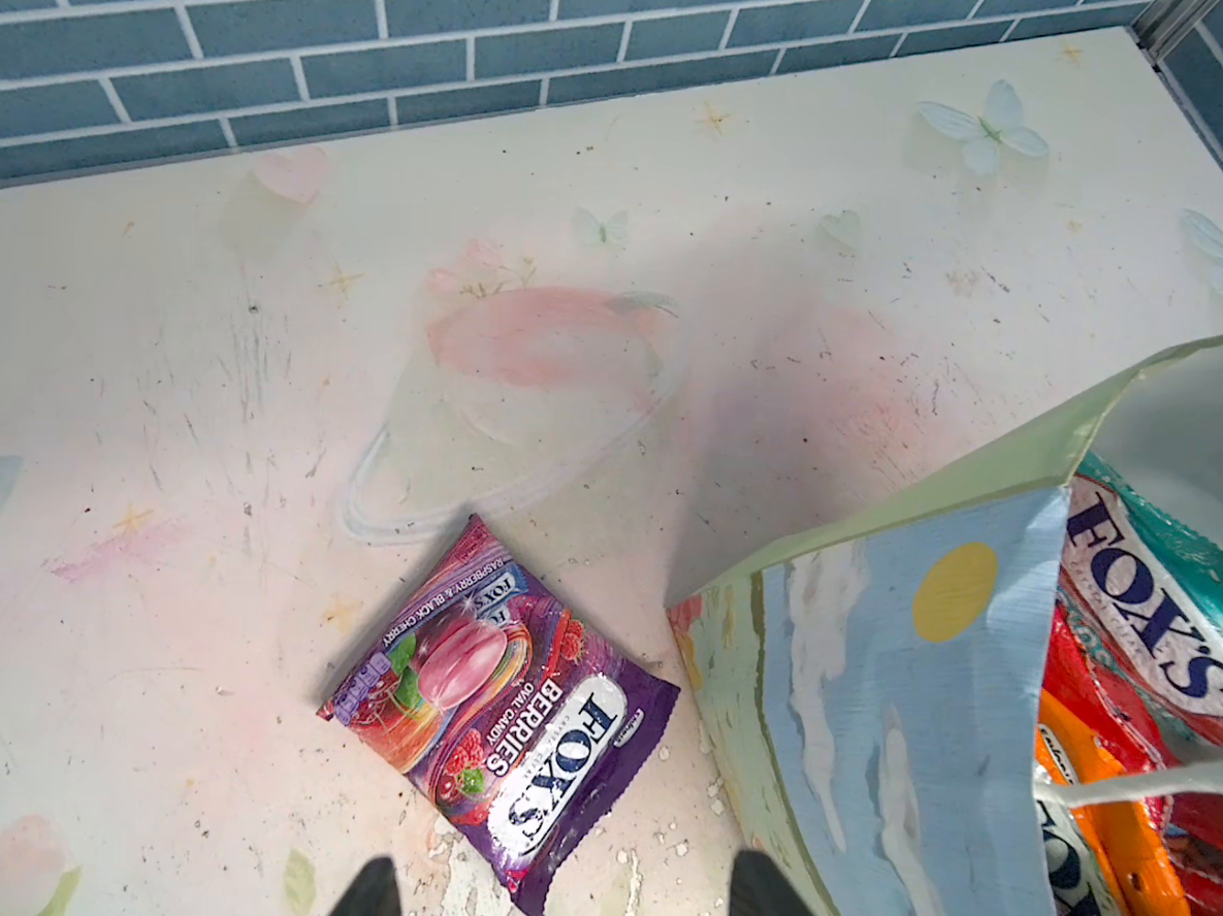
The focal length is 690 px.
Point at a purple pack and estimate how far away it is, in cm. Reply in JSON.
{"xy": [495, 699], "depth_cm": 37.5}
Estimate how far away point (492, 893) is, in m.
0.38
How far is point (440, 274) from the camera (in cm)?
50.0
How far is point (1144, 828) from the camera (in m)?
0.23
